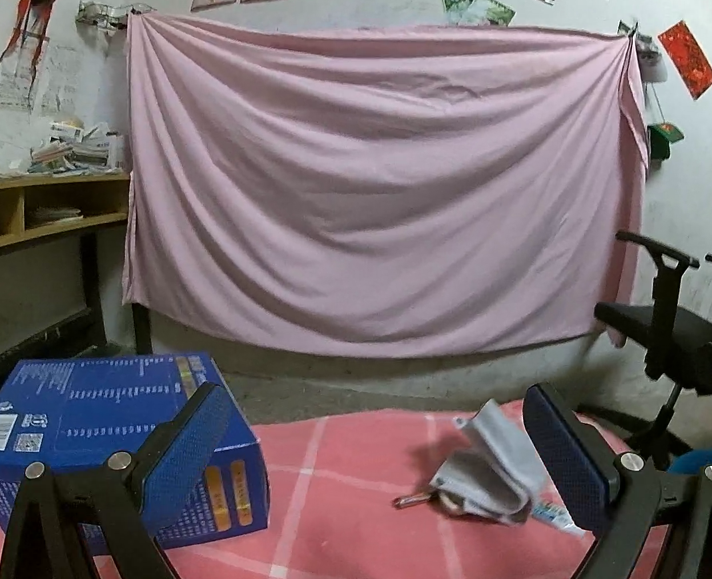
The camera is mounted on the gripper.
[request] Depth of the big pink sheet at [382, 197] from the viewer? Answer in a sentence.
[reply] The big pink sheet at [382, 197] lies at roughly 95.3cm from the camera.
[request] Depth of the crumpled white wrapper at [491, 471] from the viewer? Answer in a sentence.
[reply] The crumpled white wrapper at [491, 471] lies at roughly 21.6cm from the camera.
[request] Depth of the blue box at [103, 437] from the viewer? Answer in a sentence.
[reply] The blue box at [103, 437] lies at roughly 13.6cm from the camera.
[request] Depth of the spot at pixel [567, 93] from the viewer? Answer in a sentence.
[reply] The spot at pixel [567, 93] lies at roughly 83.0cm from the camera.
[request] Depth of the spot at pixel [117, 275] from the viewer? Answer in a sentence.
[reply] The spot at pixel [117, 275] lies at roughly 112.6cm from the camera.
